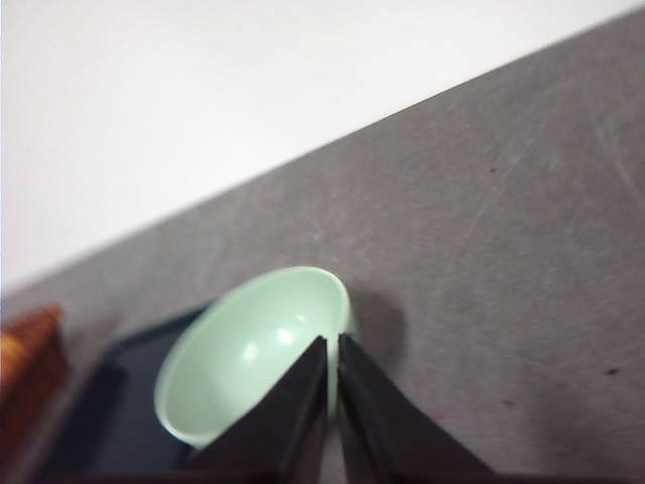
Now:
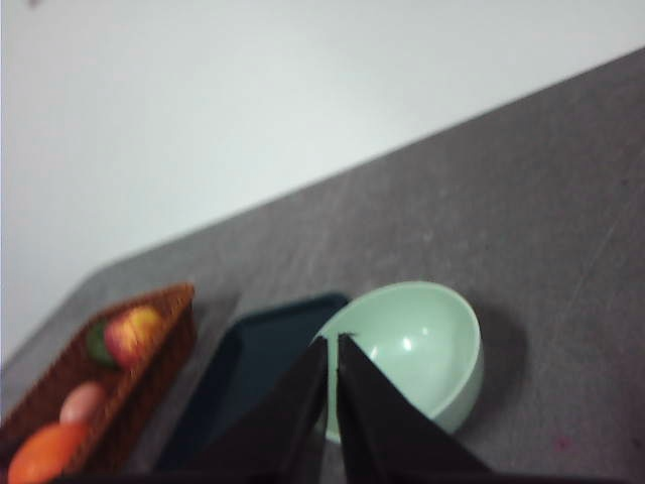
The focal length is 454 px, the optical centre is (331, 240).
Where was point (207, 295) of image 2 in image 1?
[85, 322]
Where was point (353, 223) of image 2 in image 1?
[246, 231]
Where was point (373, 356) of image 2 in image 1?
[254, 356]
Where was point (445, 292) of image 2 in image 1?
[321, 274]
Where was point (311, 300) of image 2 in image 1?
[196, 310]
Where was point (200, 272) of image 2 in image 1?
[80, 299]
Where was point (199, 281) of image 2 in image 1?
[78, 308]
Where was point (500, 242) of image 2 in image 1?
[384, 233]
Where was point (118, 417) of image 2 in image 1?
out of view
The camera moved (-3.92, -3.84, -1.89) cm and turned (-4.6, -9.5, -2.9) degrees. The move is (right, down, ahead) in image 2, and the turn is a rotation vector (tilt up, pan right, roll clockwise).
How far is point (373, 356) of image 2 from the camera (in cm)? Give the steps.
Same point in image 1: (254, 356)
Lens distortion: small
Without the rotation = (254, 356) rotated by (4.6, 9.5, 2.9) degrees = (326, 314)
Shift in x = 326 − 373 = -47 px
Pixels from centre = 326 − 331 = -5 px
Depth = (focal length × move right − pixels from centre × move ahead) / shift = (454 × (-3.92) − (-5) × (-1.89)) / (-47) = (-1779.68 − 9.45) / (-47) = -1789.13 / (-47) = 38.1 cm
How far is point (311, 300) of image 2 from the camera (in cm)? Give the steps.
Same point in image 1: (196, 310)
Lens distortion: small
Without the rotation = (196, 310) rotated by (4.6, 9.5, 2.9) degrees = (273, 266)
Shift in x = 273 − 311 = -38 px
Pixels from centre = 273 − 331 = -58 px
Depth = (focal length × move right − pixels from centre × move ahead) / shift = (454 × (-3.92) − (-58) × (-1.89)) / (-38) = (-1779.68 − 109.62) / (-38) = -1889.3 / (-38) = 49.7 cm
